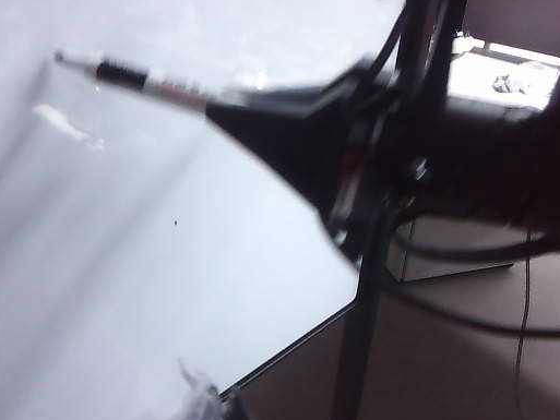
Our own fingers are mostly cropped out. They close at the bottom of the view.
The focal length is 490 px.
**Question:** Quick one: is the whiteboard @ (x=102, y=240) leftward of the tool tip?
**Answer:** yes

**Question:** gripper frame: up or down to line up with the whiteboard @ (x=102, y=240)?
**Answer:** down

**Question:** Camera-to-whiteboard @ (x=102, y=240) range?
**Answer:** 36.0 cm

